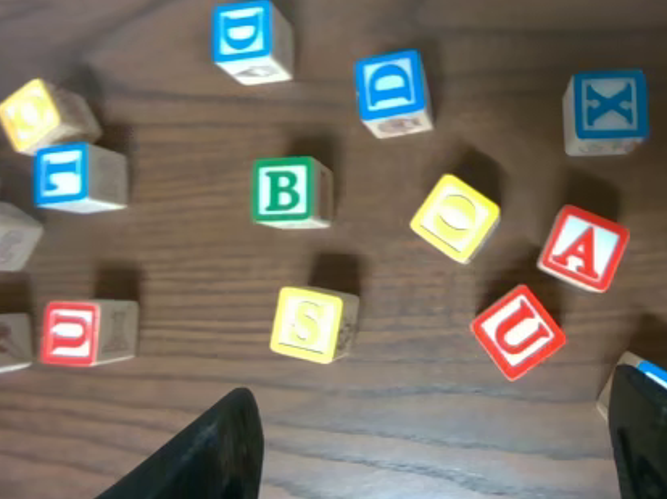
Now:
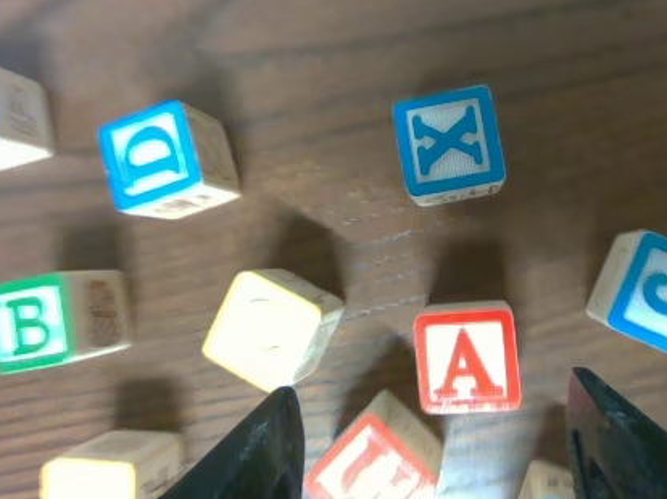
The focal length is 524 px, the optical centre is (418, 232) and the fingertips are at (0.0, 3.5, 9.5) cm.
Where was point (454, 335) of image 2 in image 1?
[584, 227]
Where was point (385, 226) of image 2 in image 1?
[538, 167]
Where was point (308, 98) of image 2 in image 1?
[493, 66]
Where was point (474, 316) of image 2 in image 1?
[602, 222]
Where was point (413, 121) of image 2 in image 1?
[586, 87]
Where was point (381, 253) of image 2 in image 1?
[531, 186]
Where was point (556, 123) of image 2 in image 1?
out of view
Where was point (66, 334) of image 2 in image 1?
[308, 201]
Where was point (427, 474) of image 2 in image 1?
[559, 336]
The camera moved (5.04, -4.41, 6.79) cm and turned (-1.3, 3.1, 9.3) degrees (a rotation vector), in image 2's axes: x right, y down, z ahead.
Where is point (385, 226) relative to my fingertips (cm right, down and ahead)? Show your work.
Match in image 1: (538, 167)
Lens distortion: small
Corrected for the turn = (538, 167) rotated by (1.3, -3.1, -9.3) degrees = (496, 140)
Disparity in x = 496 − 385 = 111 px
Pixels from centre = 496 − 418 = 78 px
Depth = (focal length × move right − pixels from centre × move ahead) / disparity = (524 × 5.04 − 78 × 6.79) / 111 = (2640.96 − 529.62) / 111 = 2111.34 / 111 = 19.0 cm
Right of the camera = (x − centre x) × depth / focal length = (385 − 418) × 19.0 / 524 = -1.2 cm
Down from the camera = (y − centre y) × depth / focal length = (226 − 232) × 19.0 / 524 = -0.2 cm
Offset = (right, down, depth) − fingertips = (-1.2, -0.2, 19.0) − (0.0, 3.5, 9.5) = (-1.2, -3.7, 9.5) cm
If I closed now, would that point be between the fingertips? no
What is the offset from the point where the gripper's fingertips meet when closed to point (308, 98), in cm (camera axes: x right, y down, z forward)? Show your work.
Match in image 1: (493, 66)
Lens distortion: small
Corrected for the turn = (493, 66) rotated by (1.3, -3.1, -9.3) degrees = (436, 46)
Disparity in x = 436 − 308 = 128 px
Pixels from centre = 436 − 418 = 18 px
Depth = (focal length × move right − pixels from centre × move ahead) / disparity = (524 × 5.04 − 18 × 6.79) / 128 = (2640.96 − 122.22) / 128 = 2518.74 / 128 = 19.7 cm
Right of the camera = (x − centre x) × depth / focal length = (308 − 418) × 19.7 / 524 = -4.1 cm
Down from the camera = (y − centre y) × depth / focal length = (98 − 232) × 19.7 / 524 = -5.0 cm
Offset = (right, down, depth) − fingertips = (-4.1, -5.0, 19.7) − (0.0, 3.5, 9.5) = (-4.1, -8.5, 10.2) cm
If I closed now, would that point be between the fingertips? no
